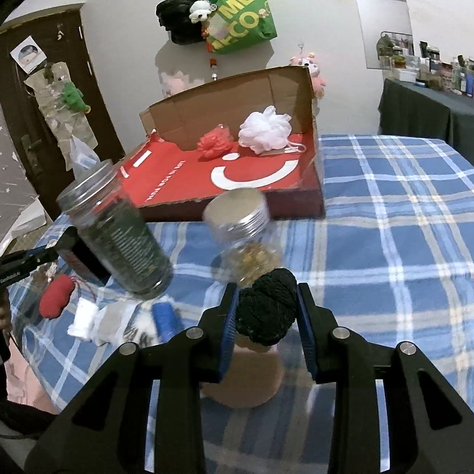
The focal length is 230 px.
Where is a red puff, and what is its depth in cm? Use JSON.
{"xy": [216, 142], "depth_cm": 37.2}
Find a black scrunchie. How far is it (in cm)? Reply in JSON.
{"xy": [268, 306], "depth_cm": 10.5}
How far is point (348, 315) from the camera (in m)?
0.144
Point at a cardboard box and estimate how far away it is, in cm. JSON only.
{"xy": [167, 178], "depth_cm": 38.6}
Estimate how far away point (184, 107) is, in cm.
40.3
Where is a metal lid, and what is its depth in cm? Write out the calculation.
Location: (238, 214)
Endpoints: (205, 221), (267, 208)
Size in pixels = √((267 - 205)² + (221 - 208)²) = 63 px
Real size ≈ 3.9 cm
Distance = focal length × real size / size in pixels = 230 × 3.9 / 63 = 14.2 cm
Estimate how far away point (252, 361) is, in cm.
12.9
